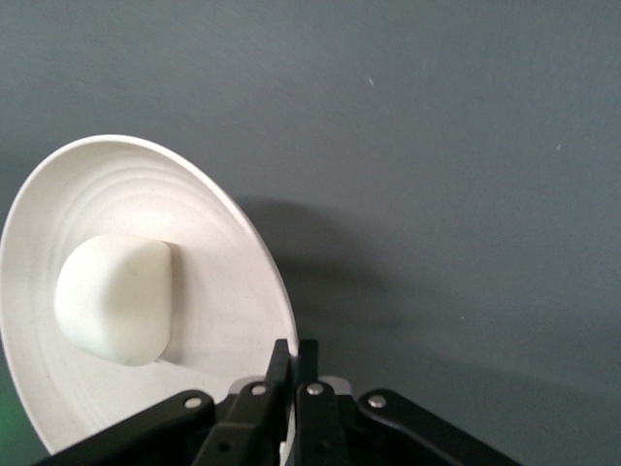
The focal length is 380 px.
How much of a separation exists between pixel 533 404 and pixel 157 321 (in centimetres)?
21.6

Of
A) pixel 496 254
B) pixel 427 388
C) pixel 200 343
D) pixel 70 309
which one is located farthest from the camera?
pixel 427 388

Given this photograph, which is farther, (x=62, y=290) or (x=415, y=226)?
(x=415, y=226)

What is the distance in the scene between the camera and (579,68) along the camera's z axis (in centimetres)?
18.8

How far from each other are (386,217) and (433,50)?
96 millimetres

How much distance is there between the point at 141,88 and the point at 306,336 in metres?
0.205

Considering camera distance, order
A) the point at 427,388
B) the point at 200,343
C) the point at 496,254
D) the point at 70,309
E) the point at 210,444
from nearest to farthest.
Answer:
the point at 210,444 < the point at 70,309 < the point at 200,343 < the point at 496,254 < the point at 427,388

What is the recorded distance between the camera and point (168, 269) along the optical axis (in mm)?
179

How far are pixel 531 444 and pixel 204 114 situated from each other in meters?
0.290

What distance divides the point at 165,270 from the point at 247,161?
0.320 ft

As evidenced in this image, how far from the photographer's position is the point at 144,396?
0.201 metres

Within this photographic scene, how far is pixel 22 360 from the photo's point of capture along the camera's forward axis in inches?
8.20

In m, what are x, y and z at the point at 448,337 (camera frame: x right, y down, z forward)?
(0.082, 0.062, 0.227)

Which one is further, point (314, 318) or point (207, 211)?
point (314, 318)

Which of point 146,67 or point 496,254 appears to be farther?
point 146,67

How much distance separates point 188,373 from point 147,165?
0.338 ft

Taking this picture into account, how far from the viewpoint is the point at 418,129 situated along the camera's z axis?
214 millimetres

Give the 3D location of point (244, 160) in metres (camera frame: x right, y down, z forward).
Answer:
(-0.045, -0.048, 0.246)

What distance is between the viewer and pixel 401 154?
0.218 metres

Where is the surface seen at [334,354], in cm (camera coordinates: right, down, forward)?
(1.4, 8.0, 24.9)

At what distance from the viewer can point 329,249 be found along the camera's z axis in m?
0.239

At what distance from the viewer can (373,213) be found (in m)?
0.228

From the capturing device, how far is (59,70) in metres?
0.275
